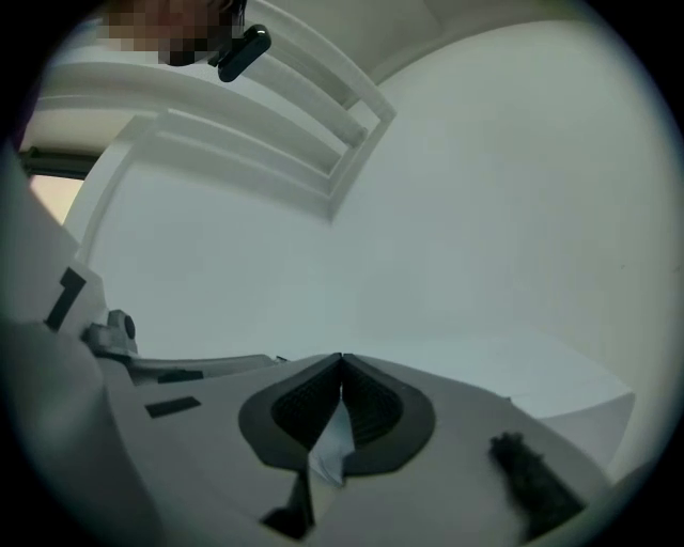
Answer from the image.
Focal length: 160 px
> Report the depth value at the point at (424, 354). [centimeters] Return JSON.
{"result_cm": 41.1}
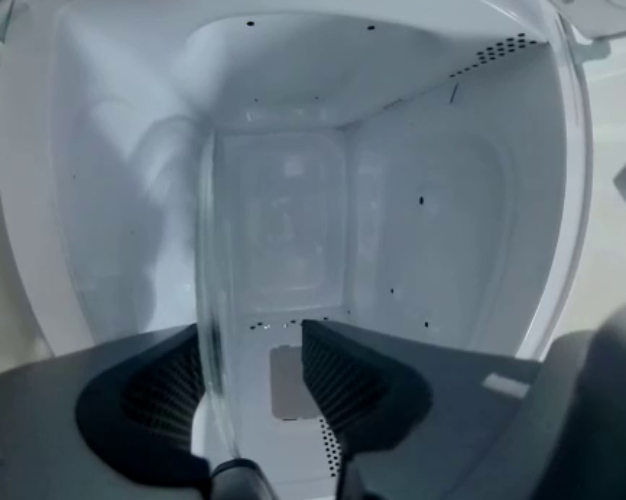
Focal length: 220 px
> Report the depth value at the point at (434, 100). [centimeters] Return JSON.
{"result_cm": 12.3}
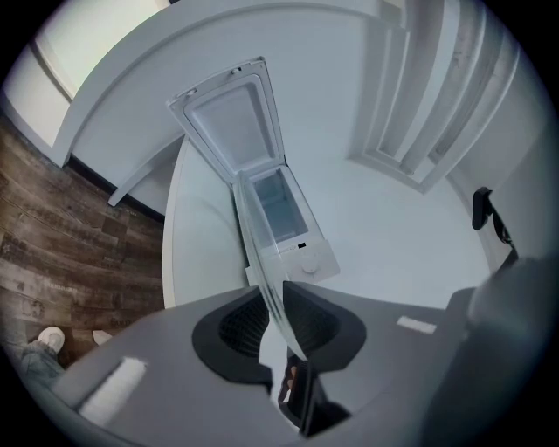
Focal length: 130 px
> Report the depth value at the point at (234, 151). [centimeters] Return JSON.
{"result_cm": 37.8}
